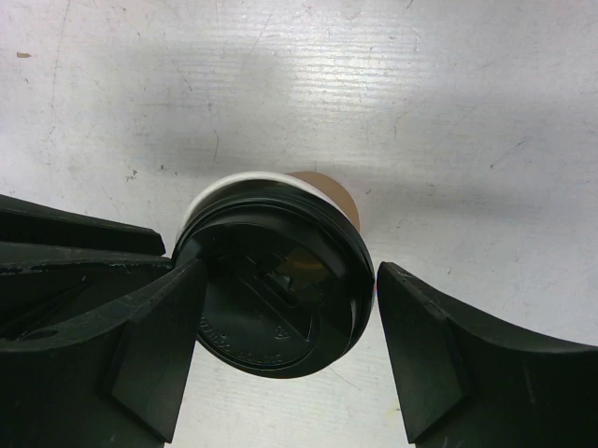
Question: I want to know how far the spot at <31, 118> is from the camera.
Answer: It's 274 millimetres away.

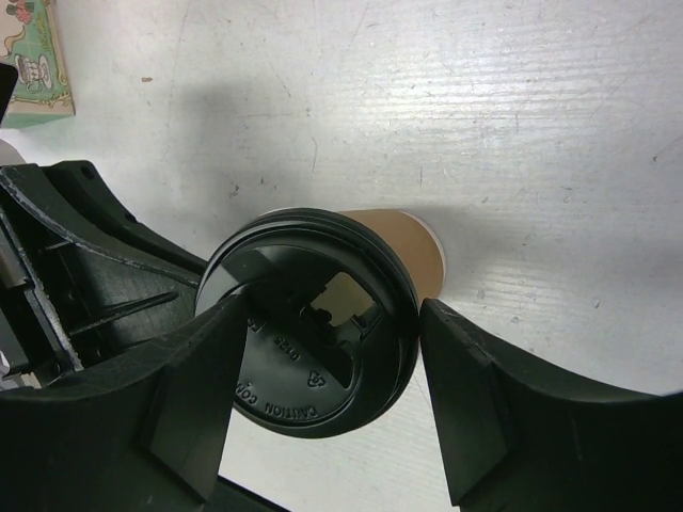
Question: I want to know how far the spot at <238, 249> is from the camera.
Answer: It's 148 millimetres away.

